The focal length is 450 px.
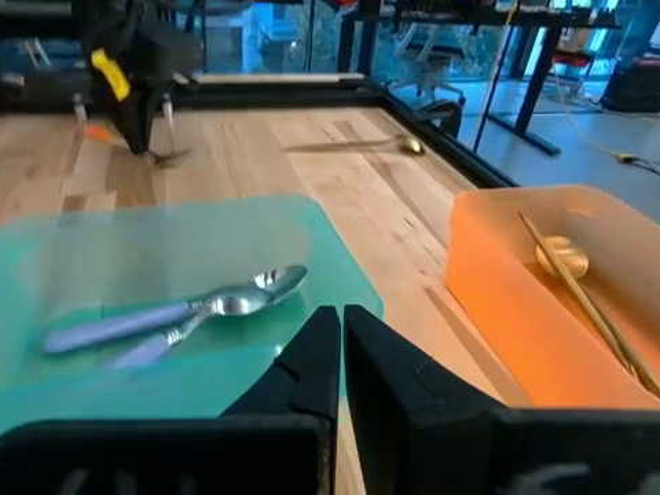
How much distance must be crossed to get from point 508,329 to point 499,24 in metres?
2.484

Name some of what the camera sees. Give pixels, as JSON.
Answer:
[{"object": "gold spoon", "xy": [574, 281]}]

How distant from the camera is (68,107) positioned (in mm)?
546

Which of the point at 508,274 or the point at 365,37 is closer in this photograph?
the point at 508,274

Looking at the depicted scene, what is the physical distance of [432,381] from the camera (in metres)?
0.068

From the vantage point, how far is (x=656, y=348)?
0.296 meters

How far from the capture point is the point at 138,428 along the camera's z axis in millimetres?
33

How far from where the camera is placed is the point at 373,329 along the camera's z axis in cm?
8.8

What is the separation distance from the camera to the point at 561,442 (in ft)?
0.117

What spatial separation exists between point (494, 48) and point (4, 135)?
12.125ft

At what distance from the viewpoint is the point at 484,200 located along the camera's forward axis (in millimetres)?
326

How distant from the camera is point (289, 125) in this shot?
58.7 cm

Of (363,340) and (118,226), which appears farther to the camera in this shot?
(118,226)

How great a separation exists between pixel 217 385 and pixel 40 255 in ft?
0.462

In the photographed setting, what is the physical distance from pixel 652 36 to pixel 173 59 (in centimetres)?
562.5

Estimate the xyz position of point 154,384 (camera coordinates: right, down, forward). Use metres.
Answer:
(-0.074, 0.058, 0.183)

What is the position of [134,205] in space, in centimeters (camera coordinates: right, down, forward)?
(-17.6, -3.8, 38.8)
